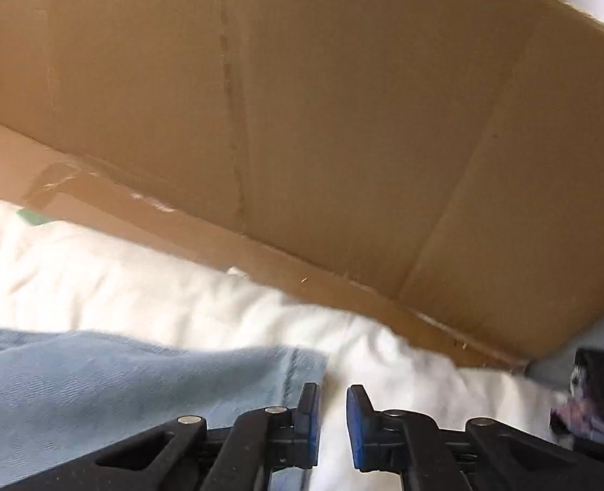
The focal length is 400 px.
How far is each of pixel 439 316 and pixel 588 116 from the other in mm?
174

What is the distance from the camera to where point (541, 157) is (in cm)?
12.9

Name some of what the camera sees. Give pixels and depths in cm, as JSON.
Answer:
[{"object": "brown cardboard wall", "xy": [355, 116], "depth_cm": 16.6}]

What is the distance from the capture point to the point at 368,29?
13.4 centimetres

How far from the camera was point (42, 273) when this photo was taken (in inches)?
9.44

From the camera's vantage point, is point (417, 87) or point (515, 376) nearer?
point (417, 87)

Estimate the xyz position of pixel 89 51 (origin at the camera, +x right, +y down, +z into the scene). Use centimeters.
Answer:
(-15.7, -14.7, 23.8)

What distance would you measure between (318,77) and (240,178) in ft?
0.327

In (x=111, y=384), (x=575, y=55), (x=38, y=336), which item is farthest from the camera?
(x=38, y=336)

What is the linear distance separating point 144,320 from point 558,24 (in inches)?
9.83

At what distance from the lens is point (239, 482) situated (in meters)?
0.060

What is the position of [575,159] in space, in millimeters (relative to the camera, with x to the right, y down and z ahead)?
(99, -36, 120)

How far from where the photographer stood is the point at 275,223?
0.858ft

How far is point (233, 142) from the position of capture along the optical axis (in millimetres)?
228

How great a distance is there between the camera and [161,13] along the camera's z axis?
185 millimetres

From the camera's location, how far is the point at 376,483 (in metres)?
0.173

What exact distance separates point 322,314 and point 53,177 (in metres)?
0.283

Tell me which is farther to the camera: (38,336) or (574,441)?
(38,336)
